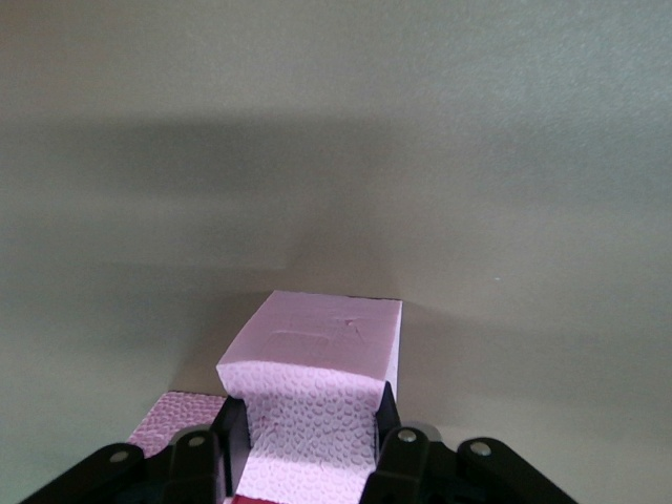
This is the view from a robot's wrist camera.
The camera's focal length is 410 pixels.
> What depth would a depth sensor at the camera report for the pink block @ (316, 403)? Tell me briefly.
Approximately 13.4 cm.
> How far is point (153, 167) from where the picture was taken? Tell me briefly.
17.8 cm or so.
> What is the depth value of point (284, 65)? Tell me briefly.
Approximately 15.6 cm.
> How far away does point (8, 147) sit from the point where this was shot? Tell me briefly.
Looks like 18.6 cm.
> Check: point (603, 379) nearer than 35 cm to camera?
yes
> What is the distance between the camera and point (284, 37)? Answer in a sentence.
The depth is 15.3 cm.
